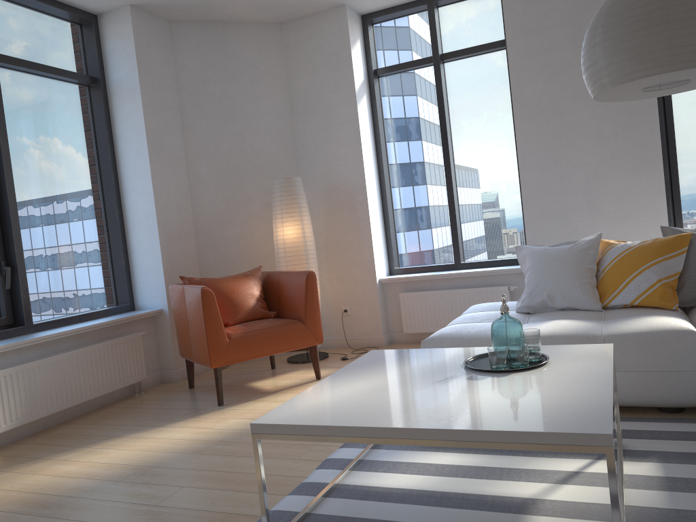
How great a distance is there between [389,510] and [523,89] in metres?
3.56

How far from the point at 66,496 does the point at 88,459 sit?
0.48 m

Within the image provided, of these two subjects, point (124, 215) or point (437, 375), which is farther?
point (124, 215)

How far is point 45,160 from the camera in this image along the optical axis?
4.43 metres

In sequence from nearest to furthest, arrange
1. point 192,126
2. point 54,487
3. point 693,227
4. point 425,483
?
point 425,483, point 54,487, point 693,227, point 192,126

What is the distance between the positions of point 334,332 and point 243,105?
7.19ft

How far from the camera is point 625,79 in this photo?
222 centimetres

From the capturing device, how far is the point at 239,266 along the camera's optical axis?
533cm

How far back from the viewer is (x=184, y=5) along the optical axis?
4839 millimetres

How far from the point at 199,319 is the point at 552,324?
7.16 ft

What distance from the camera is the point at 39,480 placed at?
2945 mm

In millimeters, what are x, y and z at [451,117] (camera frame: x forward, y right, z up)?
(5385, 926, 1284)

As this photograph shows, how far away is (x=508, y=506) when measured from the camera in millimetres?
2111

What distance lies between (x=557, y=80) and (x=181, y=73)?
308cm

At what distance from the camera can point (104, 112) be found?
483 cm

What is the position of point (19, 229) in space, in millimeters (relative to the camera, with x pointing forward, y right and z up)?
(4049, -2208, 212)

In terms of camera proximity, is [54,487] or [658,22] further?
[54,487]

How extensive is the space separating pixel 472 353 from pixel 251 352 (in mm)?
1848

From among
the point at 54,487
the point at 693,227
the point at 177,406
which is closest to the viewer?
the point at 54,487

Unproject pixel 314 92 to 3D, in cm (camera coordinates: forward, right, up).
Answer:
(539, -30, 151)

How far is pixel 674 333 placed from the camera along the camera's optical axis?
2.78 meters

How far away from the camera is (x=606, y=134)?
4.47 meters

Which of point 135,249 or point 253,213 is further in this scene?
point 253,213
